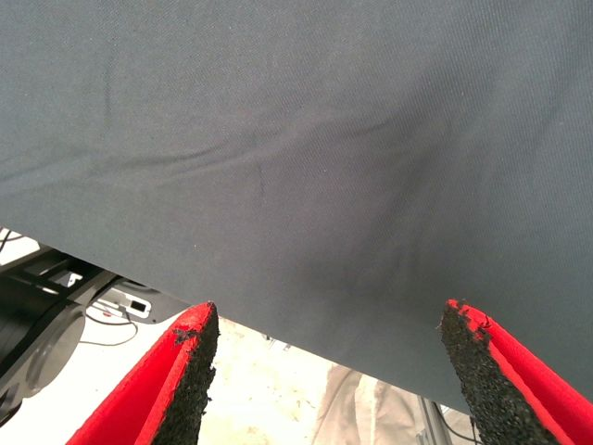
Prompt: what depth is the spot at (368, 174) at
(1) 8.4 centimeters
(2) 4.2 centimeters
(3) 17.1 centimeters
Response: (3) 17.1 centimeters

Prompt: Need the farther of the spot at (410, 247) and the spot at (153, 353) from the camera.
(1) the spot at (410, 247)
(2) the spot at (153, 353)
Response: (1) the spot at (410, 247)

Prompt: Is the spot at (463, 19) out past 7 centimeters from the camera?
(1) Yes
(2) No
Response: (1) Yes

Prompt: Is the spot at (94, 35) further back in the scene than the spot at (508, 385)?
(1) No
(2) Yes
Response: (2) Yes

